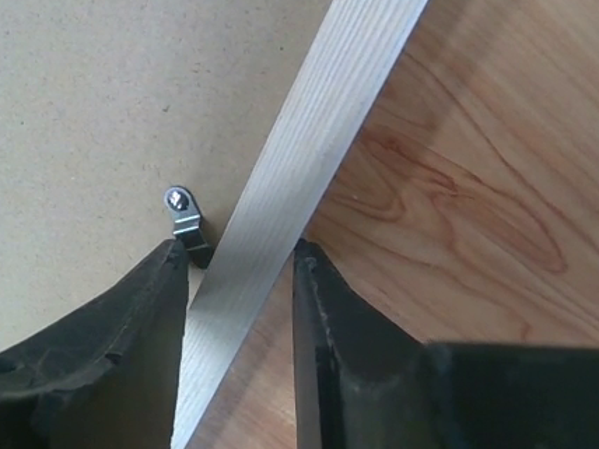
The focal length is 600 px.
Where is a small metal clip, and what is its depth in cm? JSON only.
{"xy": [181, 203], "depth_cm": 14.9}
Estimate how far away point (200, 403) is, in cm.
16.5
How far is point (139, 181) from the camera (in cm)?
15.0
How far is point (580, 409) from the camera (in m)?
0.031
